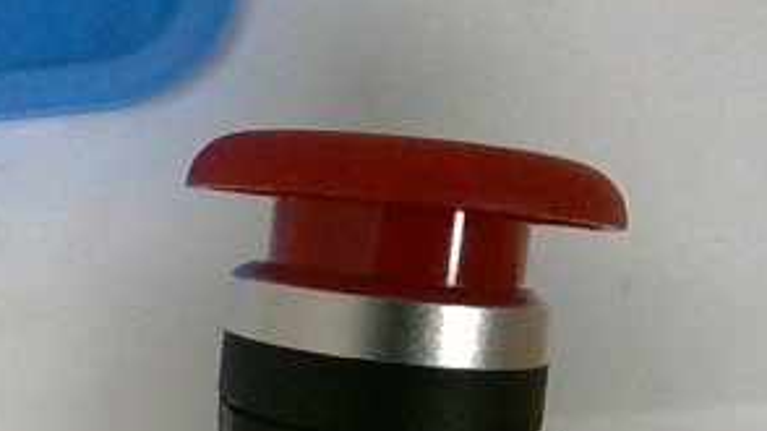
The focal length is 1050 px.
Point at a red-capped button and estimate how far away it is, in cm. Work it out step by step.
Location: (382, 215)
Opposite edges: (399, 295), (412, 139)
Size in the image = sqrt((412 - 399)^2 + (295 - 139)^2) = 157 px
Real size: about 1.2 cm
Depth = focal length * real size / size in the image = 1050 * 1.2 / 157 = 8.0 cm
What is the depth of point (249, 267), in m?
0.092
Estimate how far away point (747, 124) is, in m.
0.284
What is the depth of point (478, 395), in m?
0.084
